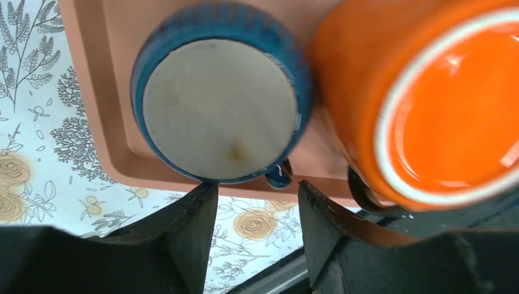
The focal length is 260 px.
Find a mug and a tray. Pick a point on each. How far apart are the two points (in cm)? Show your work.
Mug: at (222, 82), depth ≈ 10.2 cm
Tray: at (109, 24), depth ≈ 14.5 cm
Gap in the image plane ≈ 8.2 cm
Depth gap = 14.5 - 10.2 = 4.3 cm
Total distance = √(gap in the image plane² + depth gap²) = √(8.2² + 4.3²) = 9.3 cm
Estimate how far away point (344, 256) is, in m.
0.063
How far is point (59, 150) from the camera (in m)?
0.199
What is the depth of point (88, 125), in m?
0.191
